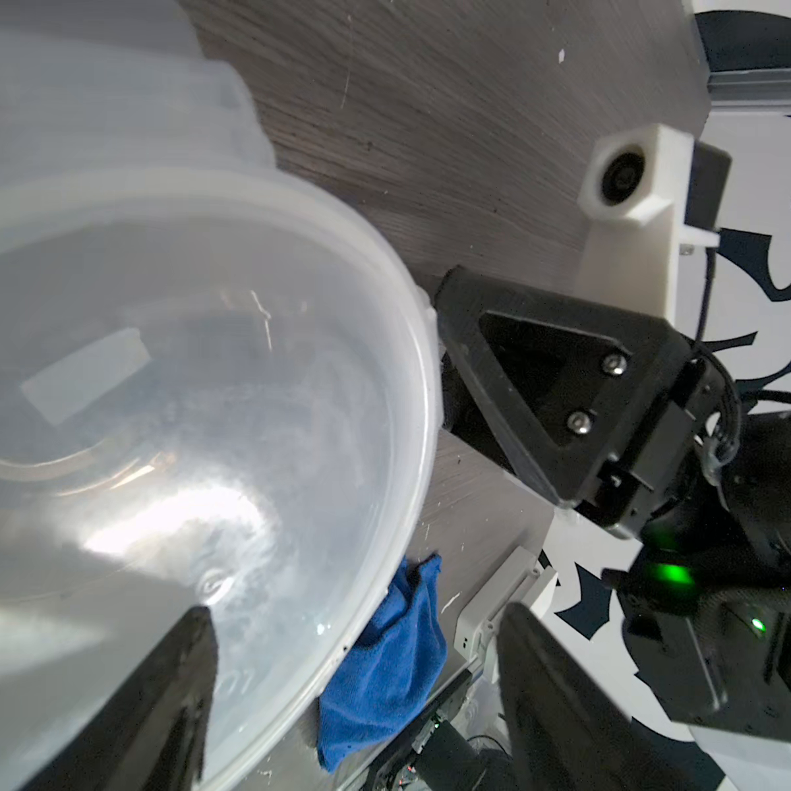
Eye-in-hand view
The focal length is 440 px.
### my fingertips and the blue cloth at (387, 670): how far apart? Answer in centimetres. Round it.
Looks like 26 centimetres.

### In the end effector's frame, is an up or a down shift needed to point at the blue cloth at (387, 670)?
It's down.

